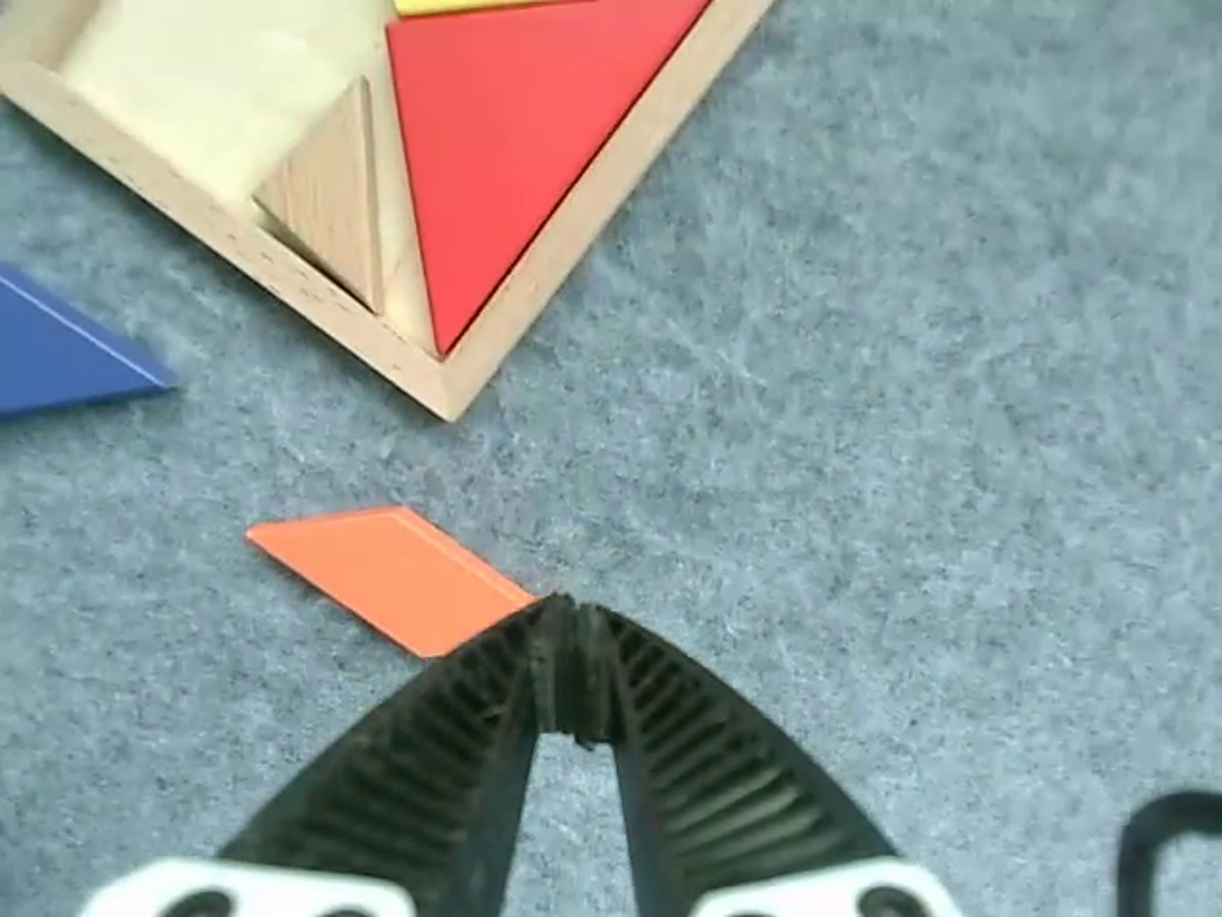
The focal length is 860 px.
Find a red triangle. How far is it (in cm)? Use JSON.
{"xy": [510, 94], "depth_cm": 17.8}
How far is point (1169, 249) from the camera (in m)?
0.198
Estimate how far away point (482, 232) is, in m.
0.182
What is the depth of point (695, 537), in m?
0.203
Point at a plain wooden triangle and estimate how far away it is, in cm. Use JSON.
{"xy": [319, 191], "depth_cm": 18.3}
